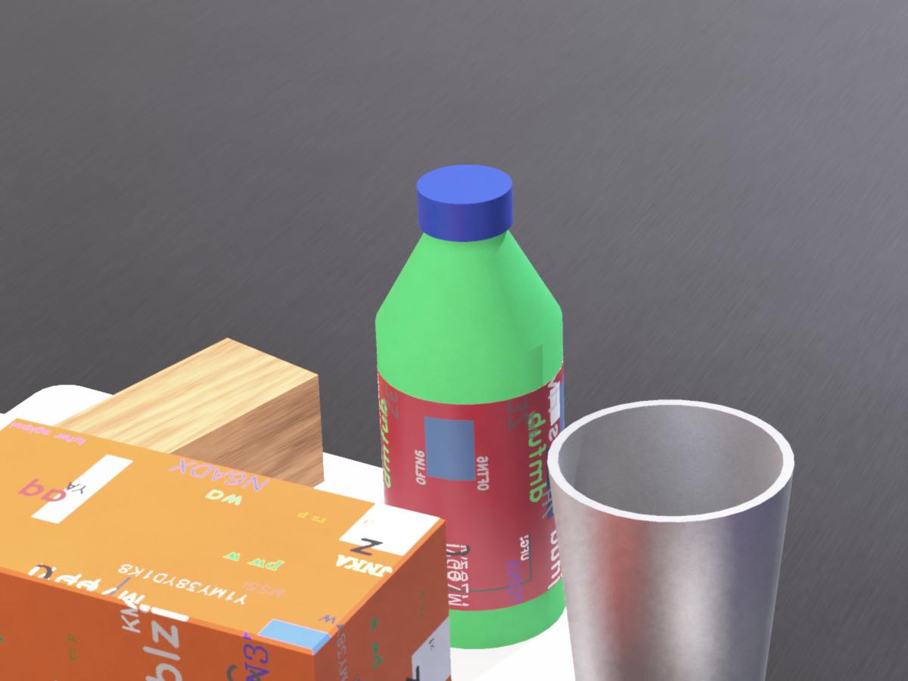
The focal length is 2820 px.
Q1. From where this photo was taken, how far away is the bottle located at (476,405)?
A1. ~88.7 cm.

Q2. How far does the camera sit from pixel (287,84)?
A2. ~137.8 cm.

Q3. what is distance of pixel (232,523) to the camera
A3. ~63.0 cm.

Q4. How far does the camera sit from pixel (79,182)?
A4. ~128.0 cm.

